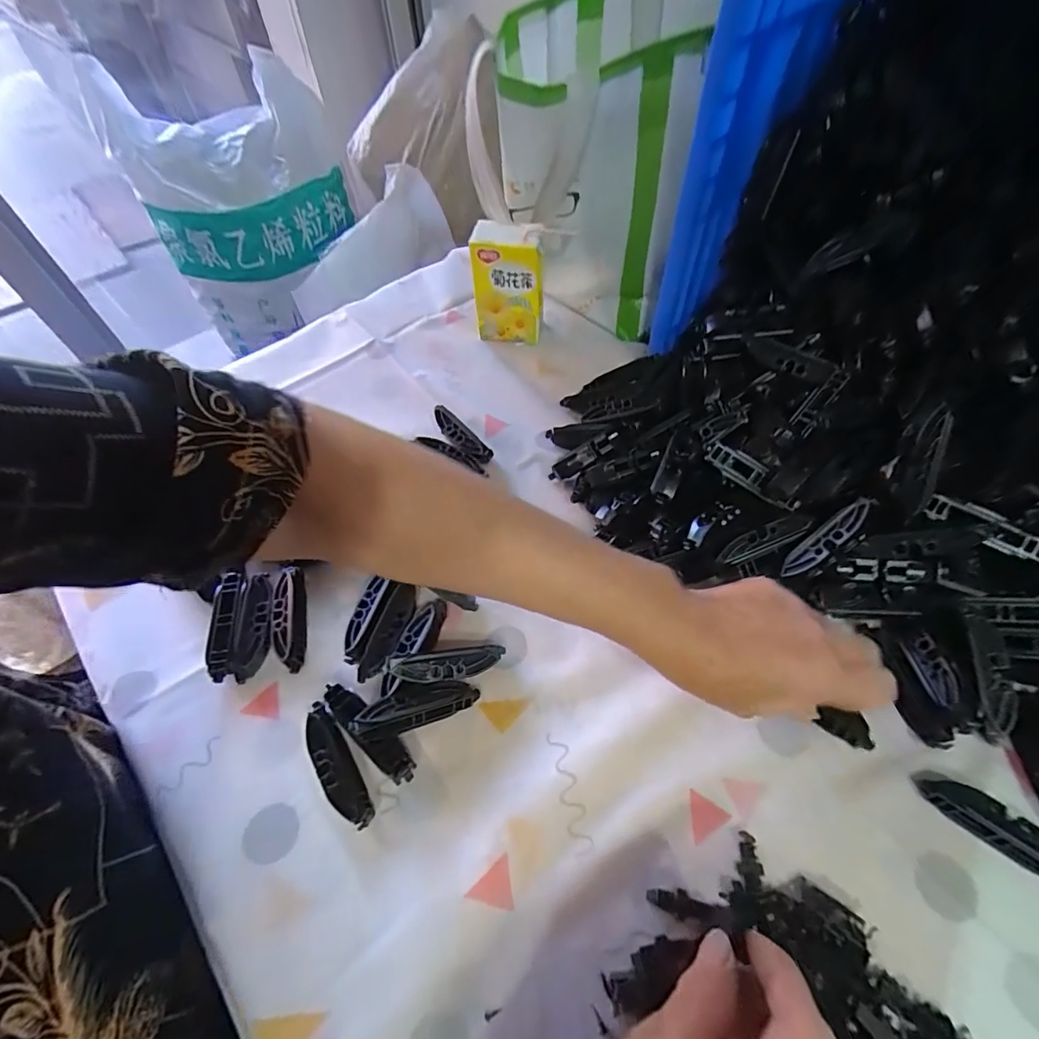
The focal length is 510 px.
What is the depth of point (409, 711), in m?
0.32
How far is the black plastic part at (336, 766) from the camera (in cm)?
32.1
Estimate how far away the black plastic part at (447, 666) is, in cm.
34.3
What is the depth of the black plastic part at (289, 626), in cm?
37.8
